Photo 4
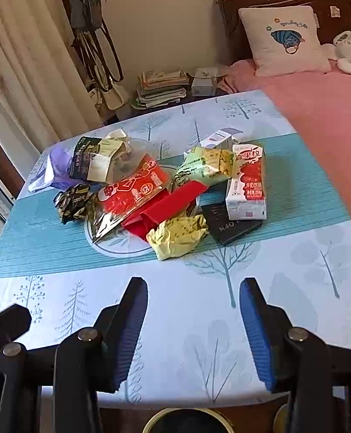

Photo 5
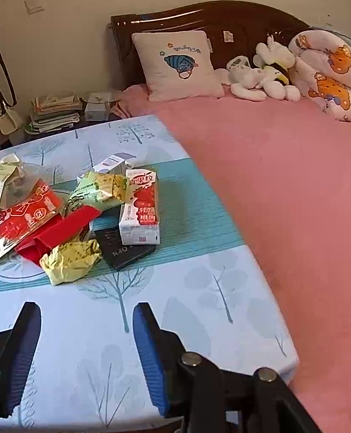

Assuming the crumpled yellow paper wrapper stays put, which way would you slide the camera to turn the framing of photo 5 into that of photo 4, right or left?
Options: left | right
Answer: left
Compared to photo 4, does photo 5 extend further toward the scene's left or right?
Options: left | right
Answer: right
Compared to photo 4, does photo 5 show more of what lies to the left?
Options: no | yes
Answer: no
